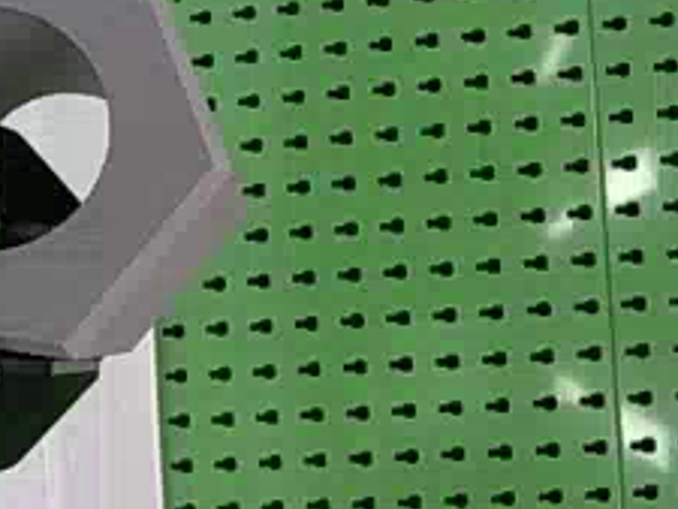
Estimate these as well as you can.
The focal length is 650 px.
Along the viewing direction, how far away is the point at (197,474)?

Around 73.0 centimeters

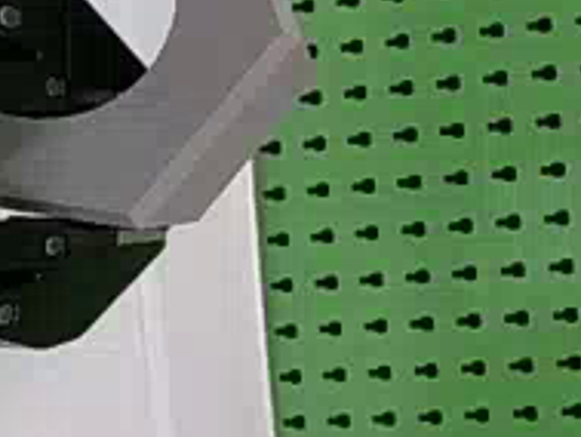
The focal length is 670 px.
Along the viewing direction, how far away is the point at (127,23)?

Around 56.3 centimeters

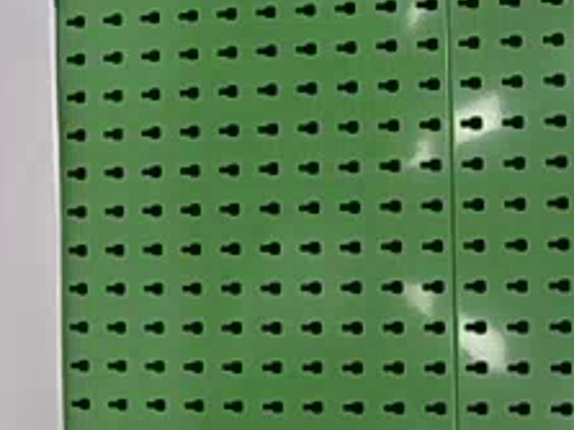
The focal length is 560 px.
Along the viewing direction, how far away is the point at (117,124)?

Around 71.9 centimeters

